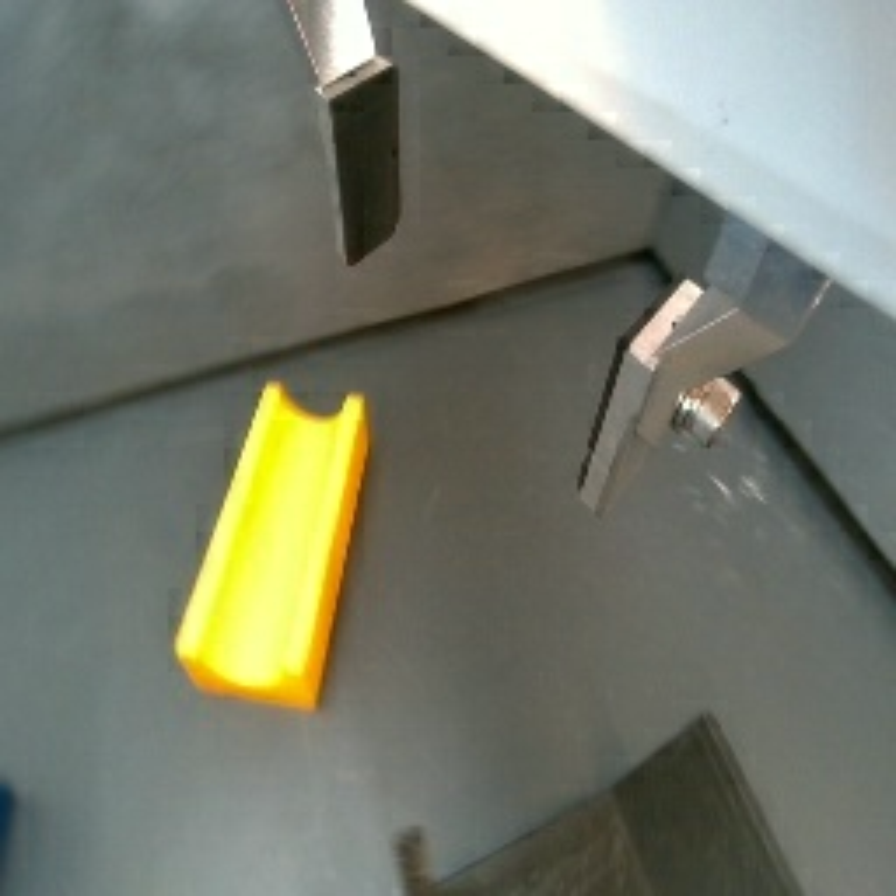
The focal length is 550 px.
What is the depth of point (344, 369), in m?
0.302
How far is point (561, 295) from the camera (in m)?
0.335
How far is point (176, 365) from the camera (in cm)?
28.7
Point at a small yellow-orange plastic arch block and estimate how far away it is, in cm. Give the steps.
Pixel: (257, 624)
Endpoints: (216, 530), (343, 556)
Apparent size = √((343 − 216)² + (556 − 530)²) = 130 px
Real size ≈ 5.1 cm
Depth = focal length × real size / apparent size = 550 × 5.1 / 130 = 21.6 cm
